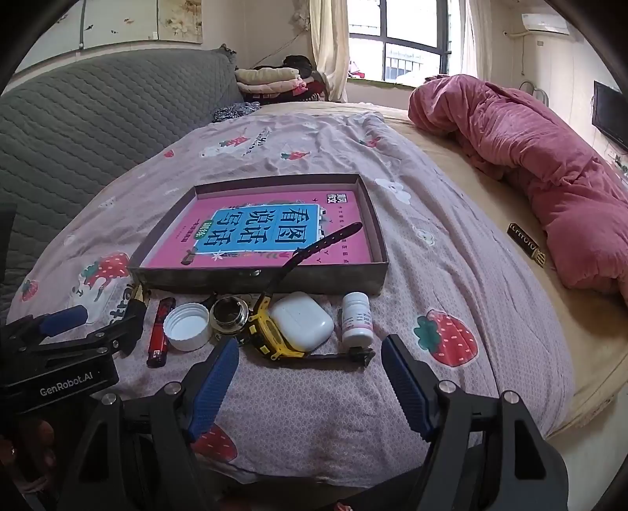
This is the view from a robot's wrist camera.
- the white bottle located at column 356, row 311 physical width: 26 mm
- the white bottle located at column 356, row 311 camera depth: 207 mm
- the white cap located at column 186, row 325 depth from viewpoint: 215 mm
